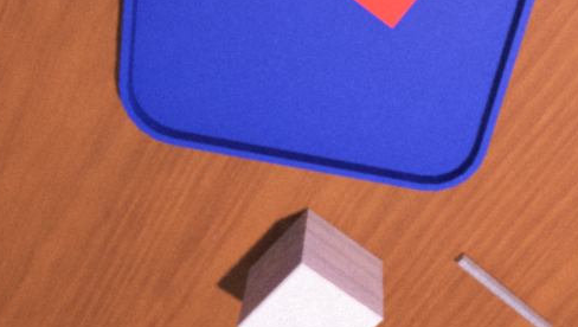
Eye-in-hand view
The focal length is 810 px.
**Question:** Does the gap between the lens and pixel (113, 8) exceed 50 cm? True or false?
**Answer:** false

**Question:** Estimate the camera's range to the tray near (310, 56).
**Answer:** The camera sees the tray near (310, 56) at a depth of 38.3 cm.

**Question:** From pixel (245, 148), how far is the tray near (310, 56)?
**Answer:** The segment joining pixel (245, 148) and the tray near (310, 56) has a length of 5.7 cm.

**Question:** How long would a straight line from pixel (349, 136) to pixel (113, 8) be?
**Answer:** The vector from pixel (349, 136) to pixel (113, 8) has a length of 12.6 cm.

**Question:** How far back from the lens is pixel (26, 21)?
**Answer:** Pixel (26, 21) appears at a camera distance of 39.1 cm.

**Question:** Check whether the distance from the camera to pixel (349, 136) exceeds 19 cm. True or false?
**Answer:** true

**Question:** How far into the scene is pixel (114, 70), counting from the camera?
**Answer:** The photo places pixel (114, 70) at a depth of 39.9 cm.

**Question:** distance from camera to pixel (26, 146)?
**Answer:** The camera's distance to pixel (26, 146) comes out to 42.3 cm.

